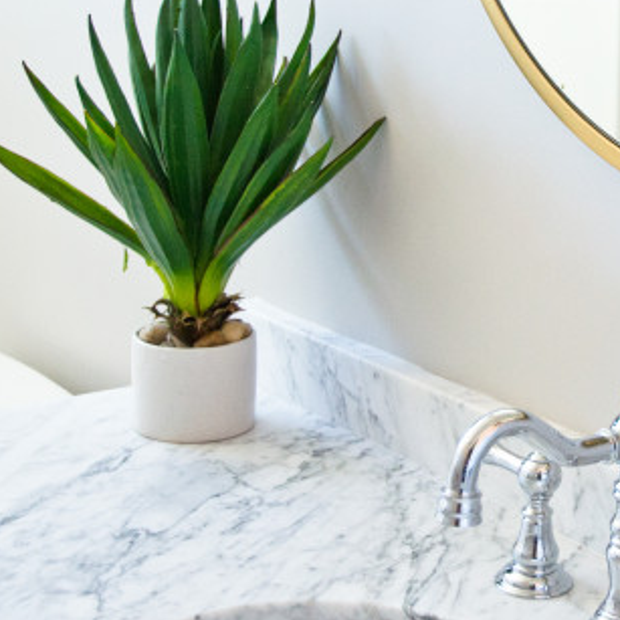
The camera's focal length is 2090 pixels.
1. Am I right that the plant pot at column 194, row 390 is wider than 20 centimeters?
No.
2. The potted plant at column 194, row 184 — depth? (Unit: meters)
About 1.589 meters.
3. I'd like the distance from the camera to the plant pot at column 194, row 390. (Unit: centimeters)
About 160.9 centimeters.
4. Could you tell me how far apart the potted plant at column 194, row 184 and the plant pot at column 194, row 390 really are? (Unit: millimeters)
About 160 millimeters.
